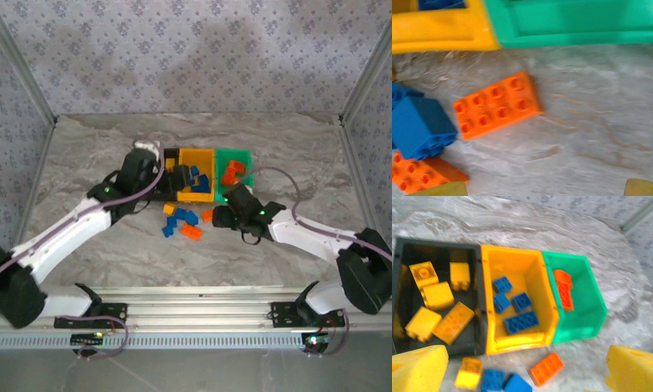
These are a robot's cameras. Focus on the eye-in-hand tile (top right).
[request] In gripper-forward terms, how far away is the orange lego at x=498, y=105 from the tips?
A: 0.152 m B: 0.033 m C: 0.071 m D: 0.016 m
[reply] C
[request] What is the two-direction offset between the gripper axis and the green bin at x=597, y=18?
A: 0.029 m left / 0.068 m up B: 0.029 m left / 0.068 m down C: 0.029 m right / 0.068 m up D: 0.029 m right / 0.068 m down
[reply] C
[request] side-to-side offset of the blue lego at x=418, y=127 from fingertips
A: 0.094 m left B: 0.094 m right
[reply] A
[request] How far should the hand move laterally to line up with the orange lego at x=498, y=105?
A: 0.033 m right B: 0.033 m left
[reply] B
[request] in my own camera frame should I move up or down so I'm pointing straight at the orange lego at x=498, y=105
A: up B: down
[reply] A
[request] would 0.13 m of forward travel leave the gripper short of the green bin at x=597, y=18
A: Yes B: No
[reply] B
